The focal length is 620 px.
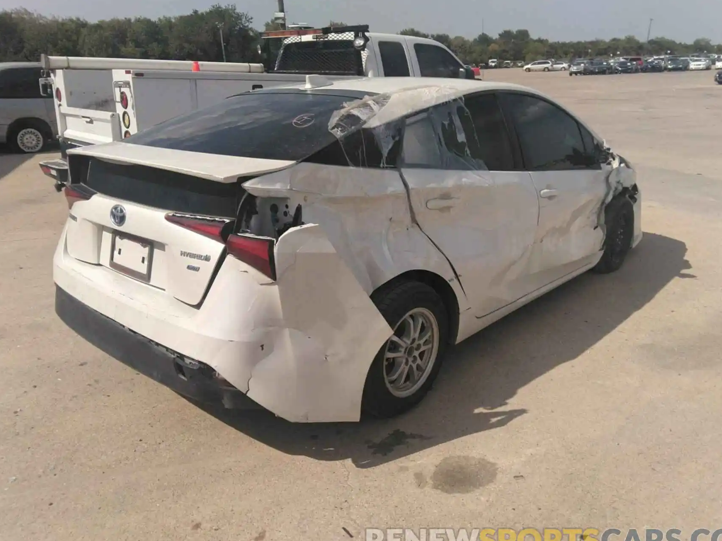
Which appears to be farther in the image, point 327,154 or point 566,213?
point 566,213

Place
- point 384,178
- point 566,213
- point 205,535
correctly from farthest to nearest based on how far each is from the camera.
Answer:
point 566,213 → point 384,178 → point 205,535

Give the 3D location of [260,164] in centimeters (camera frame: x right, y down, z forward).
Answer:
(-45, -48, 281)

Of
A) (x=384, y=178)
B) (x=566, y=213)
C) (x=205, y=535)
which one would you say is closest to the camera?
(x=205, y=535)

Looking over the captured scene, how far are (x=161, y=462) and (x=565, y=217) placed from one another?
10.2 ft

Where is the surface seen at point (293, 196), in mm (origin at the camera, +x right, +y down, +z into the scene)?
(-290, -319, 2695)

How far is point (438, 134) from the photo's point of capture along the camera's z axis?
353 centimetres

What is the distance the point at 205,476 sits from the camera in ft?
9.65

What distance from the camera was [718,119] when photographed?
58.9 feet

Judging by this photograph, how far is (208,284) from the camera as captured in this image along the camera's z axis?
274cm

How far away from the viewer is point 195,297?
2788 millimetres

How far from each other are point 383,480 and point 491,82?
9.16ft

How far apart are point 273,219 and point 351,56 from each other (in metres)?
6.63

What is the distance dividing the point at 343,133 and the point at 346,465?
1.62m

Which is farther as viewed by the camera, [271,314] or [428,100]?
[428,100]

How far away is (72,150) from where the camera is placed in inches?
137

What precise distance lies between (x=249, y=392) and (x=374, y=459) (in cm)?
76

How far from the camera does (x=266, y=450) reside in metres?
3.13

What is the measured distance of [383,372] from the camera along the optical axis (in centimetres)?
310

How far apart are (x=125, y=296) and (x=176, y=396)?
0.83 metres

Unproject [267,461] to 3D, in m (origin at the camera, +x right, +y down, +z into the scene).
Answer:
(-0.46, 0.94, 3.05)

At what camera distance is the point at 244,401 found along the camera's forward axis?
276 centimetres

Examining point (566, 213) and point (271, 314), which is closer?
point (271, 314)
